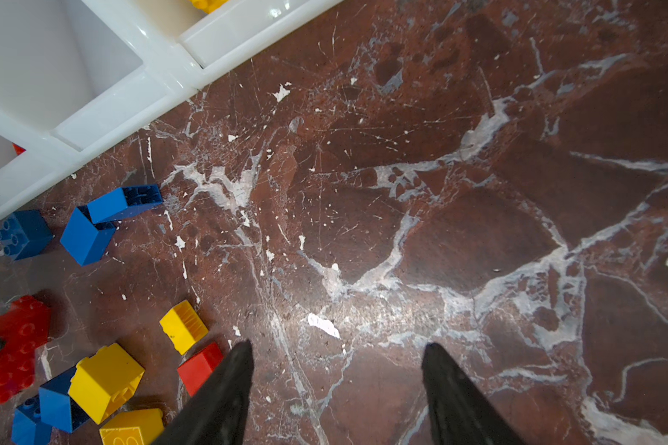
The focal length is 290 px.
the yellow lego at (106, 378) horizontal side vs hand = left
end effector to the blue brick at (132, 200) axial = 134 millimeters
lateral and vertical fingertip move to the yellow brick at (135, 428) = 163 millimeters left, 186 millimeters down
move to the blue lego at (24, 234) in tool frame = 282 millimeters left, 65 millimeters down, 161 millimeters forward
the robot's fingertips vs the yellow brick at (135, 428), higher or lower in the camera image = higher
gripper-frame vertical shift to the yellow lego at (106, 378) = 153 millimeters down
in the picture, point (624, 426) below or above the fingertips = below
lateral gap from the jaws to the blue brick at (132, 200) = 152 millimeters left
